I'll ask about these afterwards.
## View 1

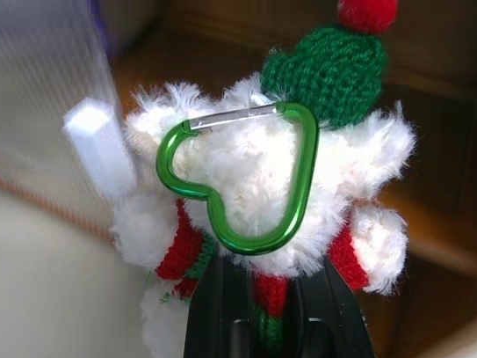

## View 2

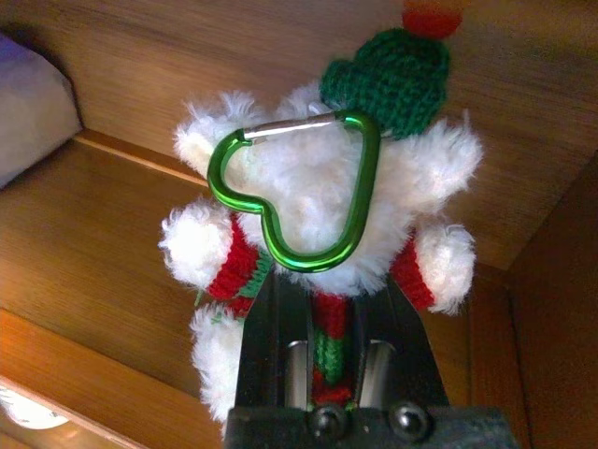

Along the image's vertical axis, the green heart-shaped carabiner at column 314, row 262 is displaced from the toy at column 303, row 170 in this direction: down.
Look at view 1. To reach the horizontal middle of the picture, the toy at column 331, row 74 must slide left.
